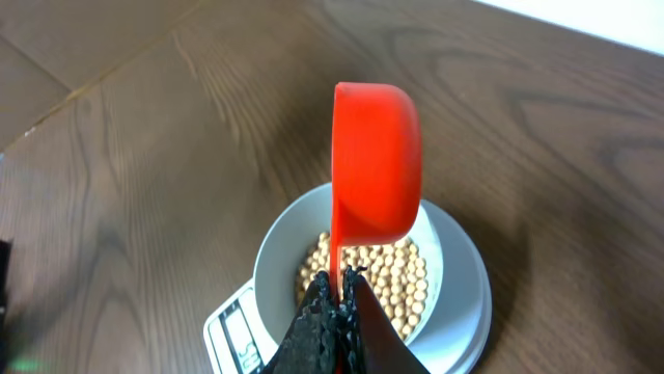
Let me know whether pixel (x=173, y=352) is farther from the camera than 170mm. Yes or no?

yes

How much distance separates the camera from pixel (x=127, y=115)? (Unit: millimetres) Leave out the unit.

609

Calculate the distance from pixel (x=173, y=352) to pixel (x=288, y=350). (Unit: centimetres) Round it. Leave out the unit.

31

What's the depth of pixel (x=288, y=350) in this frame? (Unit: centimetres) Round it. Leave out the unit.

6

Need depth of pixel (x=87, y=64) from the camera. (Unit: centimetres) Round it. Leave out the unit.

74

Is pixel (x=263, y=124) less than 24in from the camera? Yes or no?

yes

